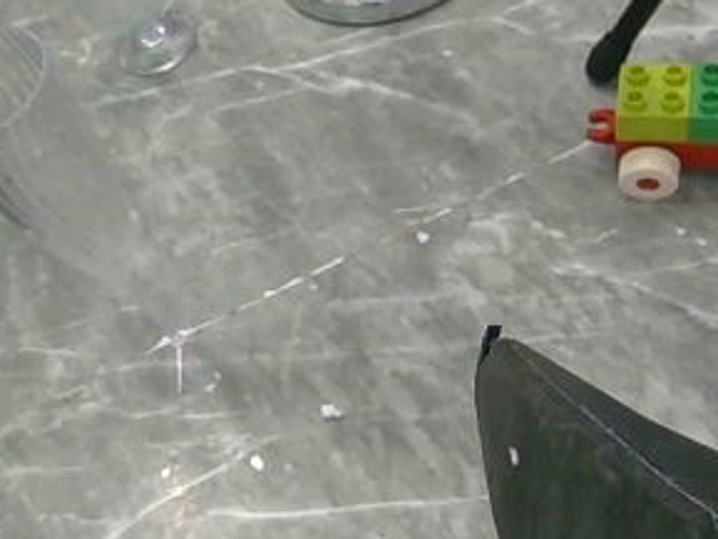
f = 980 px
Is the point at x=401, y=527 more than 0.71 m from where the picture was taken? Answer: No.
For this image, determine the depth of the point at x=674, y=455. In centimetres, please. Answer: It's 10.1 cm away.
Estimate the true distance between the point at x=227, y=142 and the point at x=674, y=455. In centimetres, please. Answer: Close to 49.5 cm.
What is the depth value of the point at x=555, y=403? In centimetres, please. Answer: Somewhere near 11.7 cm.
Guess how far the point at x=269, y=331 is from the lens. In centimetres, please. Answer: About 49.8 cm from the camera.
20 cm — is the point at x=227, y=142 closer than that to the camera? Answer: No.
